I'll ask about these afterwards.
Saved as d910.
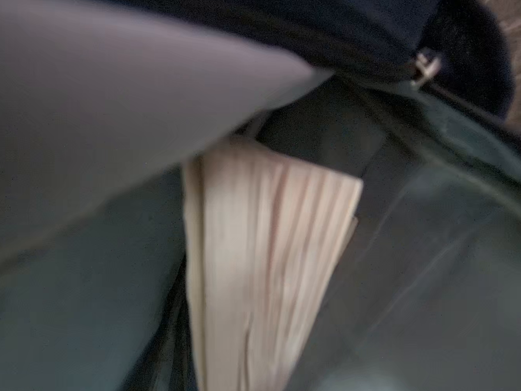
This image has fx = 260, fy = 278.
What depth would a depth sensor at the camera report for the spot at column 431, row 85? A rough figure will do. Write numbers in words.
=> Eight centimetres
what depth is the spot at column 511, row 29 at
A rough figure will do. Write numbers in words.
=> Seventeen centimetres
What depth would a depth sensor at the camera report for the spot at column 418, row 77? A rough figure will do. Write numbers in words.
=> Eight centimetres
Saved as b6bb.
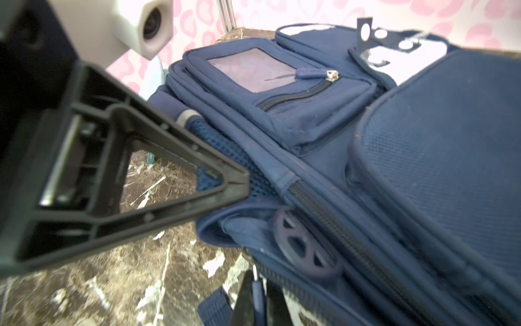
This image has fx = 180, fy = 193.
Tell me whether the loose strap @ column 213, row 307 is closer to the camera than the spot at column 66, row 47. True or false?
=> False
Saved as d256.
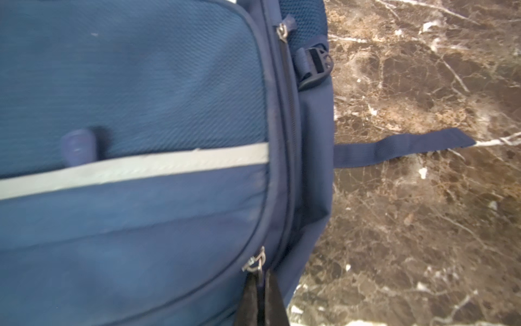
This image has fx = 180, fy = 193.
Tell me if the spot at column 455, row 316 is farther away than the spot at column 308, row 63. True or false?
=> True
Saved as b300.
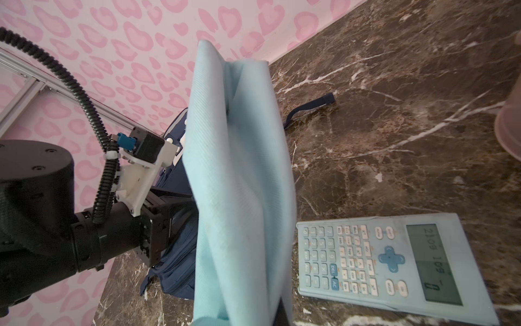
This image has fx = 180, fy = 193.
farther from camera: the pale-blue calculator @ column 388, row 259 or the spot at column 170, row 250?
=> The spot at column 170, row 250
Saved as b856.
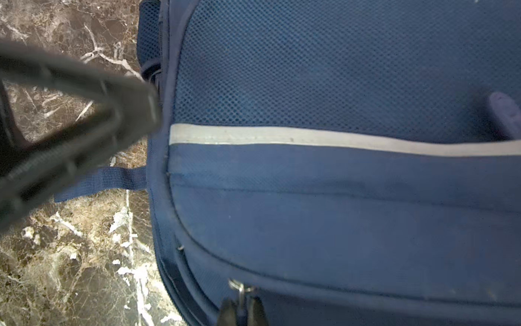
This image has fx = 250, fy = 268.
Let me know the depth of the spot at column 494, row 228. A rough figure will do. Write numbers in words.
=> Ten centimetres
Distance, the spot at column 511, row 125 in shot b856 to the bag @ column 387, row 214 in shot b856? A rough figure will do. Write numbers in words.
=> Six centimetres
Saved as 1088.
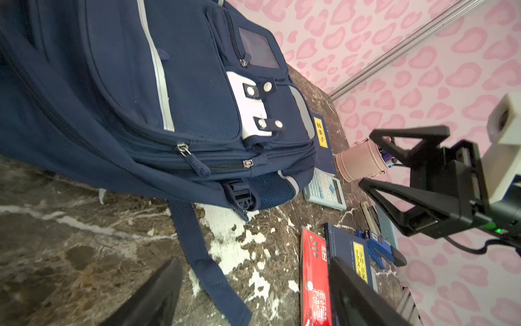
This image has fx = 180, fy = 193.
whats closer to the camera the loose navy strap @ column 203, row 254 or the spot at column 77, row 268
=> The spot at column 77, row 268
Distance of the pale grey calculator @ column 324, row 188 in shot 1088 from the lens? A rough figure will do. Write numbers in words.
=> Forty-two centimetres
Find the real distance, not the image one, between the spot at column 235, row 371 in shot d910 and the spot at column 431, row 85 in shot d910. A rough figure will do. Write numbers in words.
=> Nine centimetres
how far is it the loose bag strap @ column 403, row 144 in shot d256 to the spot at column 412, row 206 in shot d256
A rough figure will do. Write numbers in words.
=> Six centimetres
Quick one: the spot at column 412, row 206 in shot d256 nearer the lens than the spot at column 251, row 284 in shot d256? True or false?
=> False
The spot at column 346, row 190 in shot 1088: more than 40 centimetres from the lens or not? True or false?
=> True
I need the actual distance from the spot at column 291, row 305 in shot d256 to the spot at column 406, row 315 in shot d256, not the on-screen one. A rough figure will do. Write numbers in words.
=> Ten centimetres
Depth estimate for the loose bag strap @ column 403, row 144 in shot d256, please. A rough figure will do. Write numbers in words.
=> Nineteen centimetres
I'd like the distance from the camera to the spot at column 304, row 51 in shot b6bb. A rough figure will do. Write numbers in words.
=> Twenty-four centimetres
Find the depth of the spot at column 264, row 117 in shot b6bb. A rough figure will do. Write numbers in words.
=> Thirteen centimetres
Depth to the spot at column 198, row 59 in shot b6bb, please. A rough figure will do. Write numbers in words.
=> Twenty centimetres
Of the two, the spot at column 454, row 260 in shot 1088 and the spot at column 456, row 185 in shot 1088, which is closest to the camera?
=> The spot at column 456, row 185 in shot 1088
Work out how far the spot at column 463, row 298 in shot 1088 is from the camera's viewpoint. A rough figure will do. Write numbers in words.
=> Fifty-two centimetres
